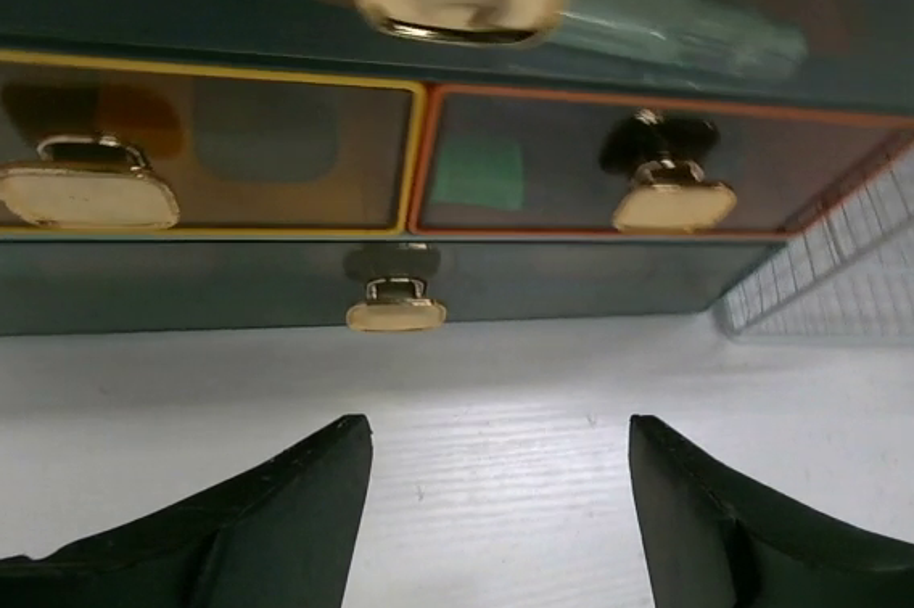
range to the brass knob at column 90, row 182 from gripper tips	11.6 cm
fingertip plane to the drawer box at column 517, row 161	8.5 cm
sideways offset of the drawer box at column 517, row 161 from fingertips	0.5 cm right
